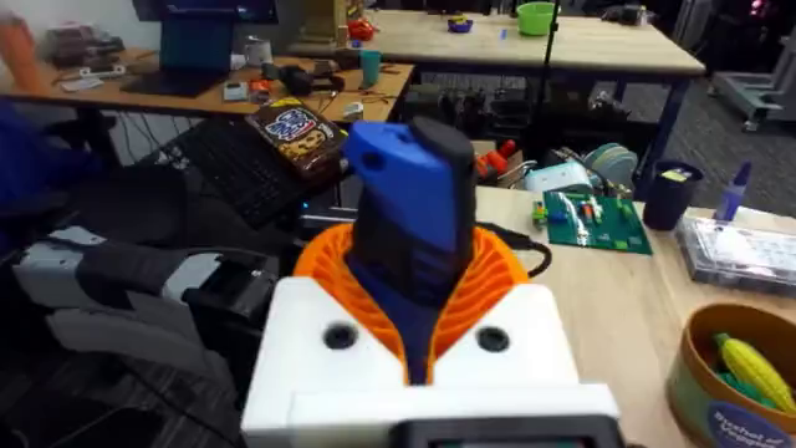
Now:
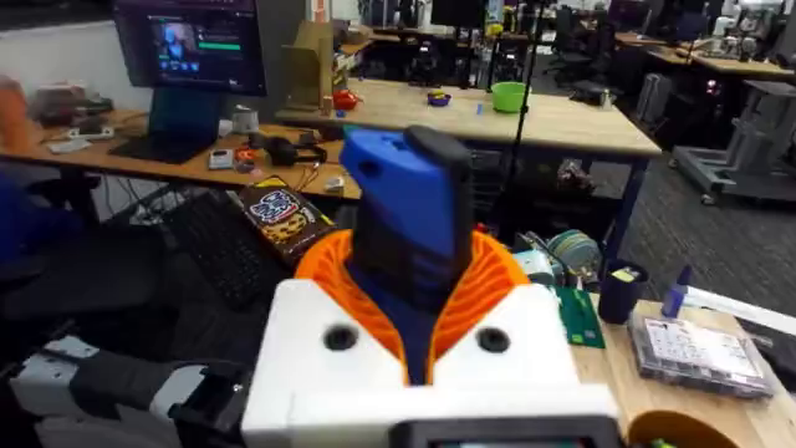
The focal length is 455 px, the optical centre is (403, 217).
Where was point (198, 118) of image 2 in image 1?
[209, 52]
